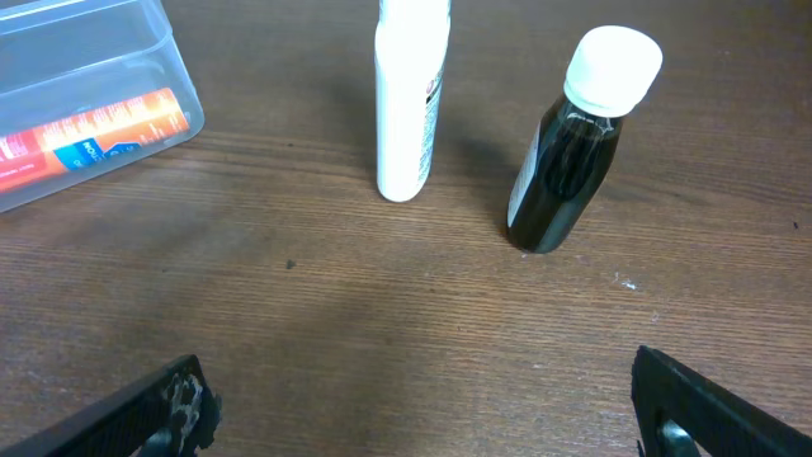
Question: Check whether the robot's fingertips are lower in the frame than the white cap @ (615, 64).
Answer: Yes

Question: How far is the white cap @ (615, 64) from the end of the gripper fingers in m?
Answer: 0.134

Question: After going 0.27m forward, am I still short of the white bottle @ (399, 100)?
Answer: No

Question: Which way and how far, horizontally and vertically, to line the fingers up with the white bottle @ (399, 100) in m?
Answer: 0.002 left; 0.046 up

